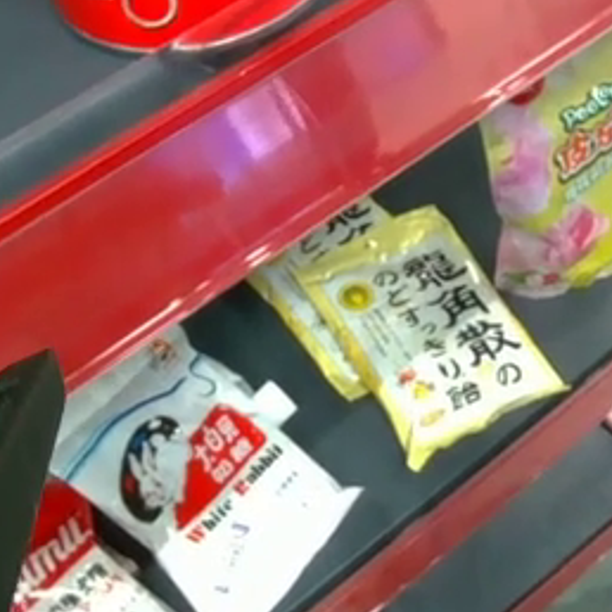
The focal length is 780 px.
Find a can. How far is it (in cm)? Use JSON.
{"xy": [138, 13], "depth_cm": 15.7}
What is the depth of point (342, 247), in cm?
62.7
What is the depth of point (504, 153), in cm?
50.1
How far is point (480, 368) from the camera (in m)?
0.572
